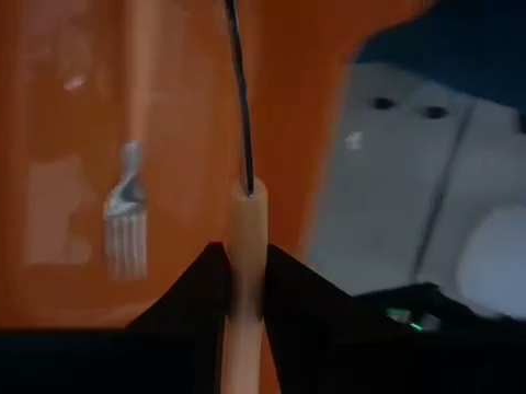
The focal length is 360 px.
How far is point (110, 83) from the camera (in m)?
0.216
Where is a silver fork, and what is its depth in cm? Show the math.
Pixel: (126, 207)
Opposite edges: (104, 209), (145, 209)
Apparent size = 145 − 104 = 41 px
True size ≈ 2.8 cm
Depth = focal length × true size ÷ apparent size = 360 × 2.8 ÷ 41 = 24.6 cm
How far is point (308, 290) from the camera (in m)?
0.073
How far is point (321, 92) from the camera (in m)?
0.219
